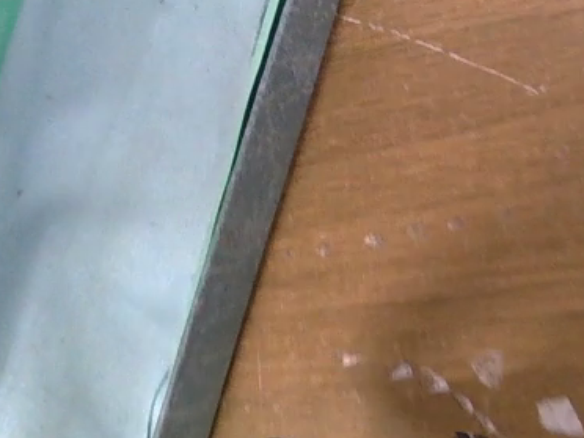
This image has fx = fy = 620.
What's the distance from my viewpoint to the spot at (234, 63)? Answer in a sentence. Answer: The depth is 12.7 centimeters.
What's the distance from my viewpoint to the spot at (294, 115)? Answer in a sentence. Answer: The depth is 11.7 centimeters.
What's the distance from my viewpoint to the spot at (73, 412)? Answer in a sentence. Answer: The depth is 13.8 centimeters.
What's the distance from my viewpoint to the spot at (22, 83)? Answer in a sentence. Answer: The depth is 14.7 centimeters.
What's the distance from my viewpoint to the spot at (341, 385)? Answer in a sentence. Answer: The depth is 11.4 centimeters.
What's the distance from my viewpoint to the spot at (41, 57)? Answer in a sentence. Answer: The depth is 14.5 centimeters.
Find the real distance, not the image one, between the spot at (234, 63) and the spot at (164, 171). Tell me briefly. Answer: About 2.7 centimeters apart.
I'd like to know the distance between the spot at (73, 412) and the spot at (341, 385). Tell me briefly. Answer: 6.2 centimeters
